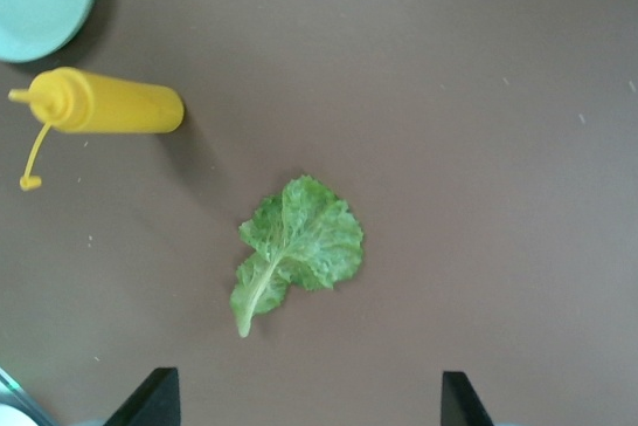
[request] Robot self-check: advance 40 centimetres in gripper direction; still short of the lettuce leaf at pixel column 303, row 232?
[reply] No.
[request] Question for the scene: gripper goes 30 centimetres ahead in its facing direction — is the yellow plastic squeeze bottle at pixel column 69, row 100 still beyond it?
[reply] No.
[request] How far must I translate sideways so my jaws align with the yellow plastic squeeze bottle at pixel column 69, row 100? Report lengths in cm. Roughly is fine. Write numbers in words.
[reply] Left by nineteen centimetres.
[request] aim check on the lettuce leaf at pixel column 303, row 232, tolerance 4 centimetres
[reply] Yes.
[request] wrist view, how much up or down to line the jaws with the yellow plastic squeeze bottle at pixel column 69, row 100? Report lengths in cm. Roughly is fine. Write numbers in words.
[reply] Up by thirteen centimetres.
